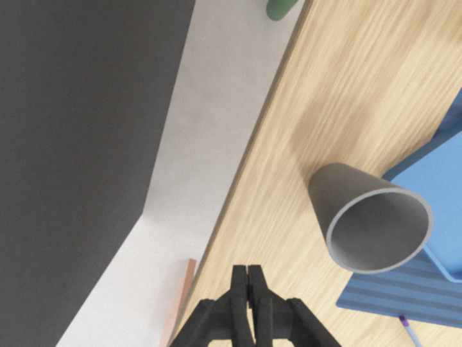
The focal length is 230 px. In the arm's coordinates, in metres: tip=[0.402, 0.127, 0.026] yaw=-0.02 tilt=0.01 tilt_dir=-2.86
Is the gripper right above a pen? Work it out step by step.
Pen: pixel (410, 331)
Going straight down, the gripper lands at: (240, 200)
Offset right in the picture ≈ 0.224 m
Offset up in the picture ≈ -0.195 m
Picture right, in the arm's axes = (cos(yaw), sin(yaw)) = (cos(-0.02), sin(-0.02)) = (1.000, -0.020)
Picture up, in the arm's axes = (-sin(yaw), cos(yaw)) = (0.020, 1.000)
Move = offset right × picture right + offset up × picture up = 0.224 × (1.000, -0.020) + (-0.195) × (0.020, 1.000) = (0.220, -0.199) m
Goal = tip + move = (0.402, 0.127) + (0.220, -0.199) = (0.622, -0.072) m
Length of the move = √(0.220² + (-0.199)²) = 0.297 m
Lined up (within 0.02 m)? 0.297 ≥ 0.02, so no
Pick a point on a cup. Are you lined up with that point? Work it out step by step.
Cup: pixel (369, 222)
Going straight down, the gripper lands at: (240, 200)
Offset right in the picture ≈ 0.112 m
Offset up in the picture ≈ -0.003 m
Picture right, in the arm's axes = (cos(yaw), sin(yaw)) = (cos(-0.02), sin(-0.02)) = (1.000, -0.020)
Picture up, in the arm's axes = (-sin(yaw), cos(yaw)) = (0.020, 1.000)
Move = offset right × picture right + offset up × picture up = 0.112 × (1.000, -0.020) + (-0.003) × (0.020, 1.000) = (0.112, -0.005) m
Goal = tip + move = (0.402, 0.127) + (0.112, -0.005) = (0.514, 0.122) m
Length of the move = √(0.112² + (-0.005)²) = 0.112 m
Lined up (within 0.02 m)? 0.112 ≥ 0.02, so no
